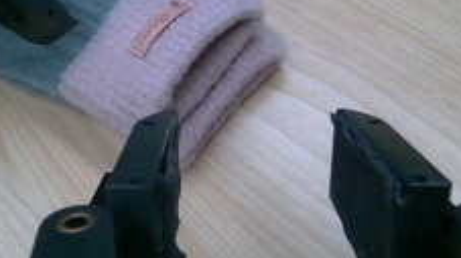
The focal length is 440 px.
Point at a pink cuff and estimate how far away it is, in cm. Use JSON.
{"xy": [185, 57], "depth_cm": 16.3}
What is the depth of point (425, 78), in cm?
20.0
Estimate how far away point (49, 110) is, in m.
0.21
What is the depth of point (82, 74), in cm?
17.5
